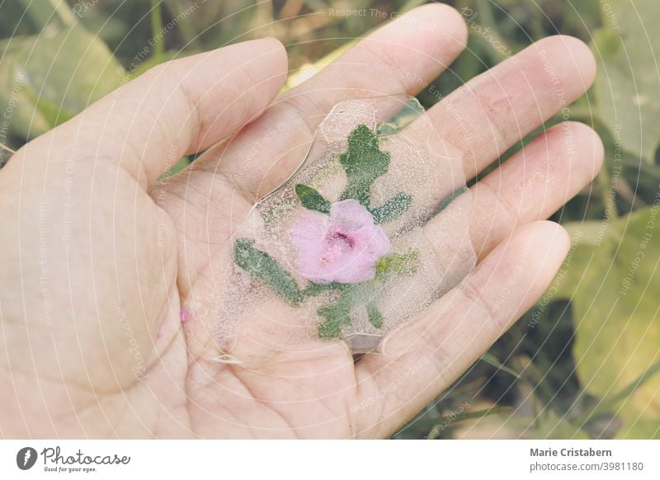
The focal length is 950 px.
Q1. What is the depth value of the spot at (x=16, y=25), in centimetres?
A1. 28 cm

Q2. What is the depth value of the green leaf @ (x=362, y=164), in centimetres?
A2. 26 cm

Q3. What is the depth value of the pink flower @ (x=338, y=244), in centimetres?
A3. 25 cm

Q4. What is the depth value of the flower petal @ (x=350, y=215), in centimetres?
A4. 26 cm

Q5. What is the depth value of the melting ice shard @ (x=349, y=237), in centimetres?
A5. 25 cm

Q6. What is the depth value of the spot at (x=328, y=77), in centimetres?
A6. 27 cm

